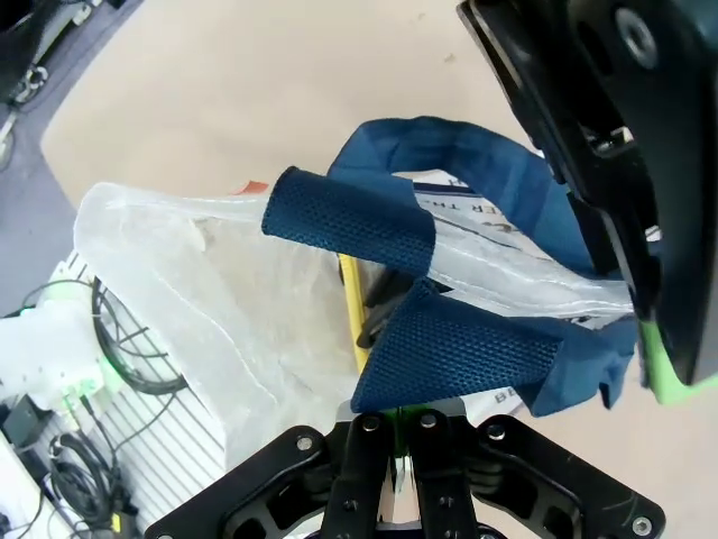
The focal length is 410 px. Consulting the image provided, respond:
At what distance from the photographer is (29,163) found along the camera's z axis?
151.6 cm

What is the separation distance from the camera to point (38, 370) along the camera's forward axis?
63.5 centimetres

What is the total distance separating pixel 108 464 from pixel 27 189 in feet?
5.052

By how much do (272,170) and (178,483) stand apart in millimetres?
790

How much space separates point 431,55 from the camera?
15.62 inches

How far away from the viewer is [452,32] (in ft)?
1.305

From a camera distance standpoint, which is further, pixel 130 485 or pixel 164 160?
pixel 130 485

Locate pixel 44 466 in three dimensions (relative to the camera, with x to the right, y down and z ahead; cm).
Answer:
(-102.1, 60.0, 90.7)

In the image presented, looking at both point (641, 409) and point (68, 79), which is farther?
point (68, 79)

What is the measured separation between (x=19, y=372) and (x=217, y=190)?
60.1 cm

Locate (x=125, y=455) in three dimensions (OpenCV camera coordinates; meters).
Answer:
(-0.593, 0.439, 0.822)

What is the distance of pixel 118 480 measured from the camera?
817mm

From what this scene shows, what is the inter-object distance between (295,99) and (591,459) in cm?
48.6

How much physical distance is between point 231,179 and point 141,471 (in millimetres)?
810

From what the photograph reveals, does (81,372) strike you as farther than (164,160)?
Yes

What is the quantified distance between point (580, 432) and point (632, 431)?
63mm

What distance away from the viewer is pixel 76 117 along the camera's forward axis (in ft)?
1.600

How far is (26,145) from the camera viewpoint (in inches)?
60.25

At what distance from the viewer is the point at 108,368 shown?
0.834 metres

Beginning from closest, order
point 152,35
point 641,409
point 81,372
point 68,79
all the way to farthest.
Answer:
point 641,409 < point 152,35 < point 81,372 < point 68,79

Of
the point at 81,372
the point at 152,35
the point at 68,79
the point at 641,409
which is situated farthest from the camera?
the point at 68,79

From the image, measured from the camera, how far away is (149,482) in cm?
81.1

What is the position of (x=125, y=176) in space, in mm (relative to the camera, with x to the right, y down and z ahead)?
(-302, -127, 442)
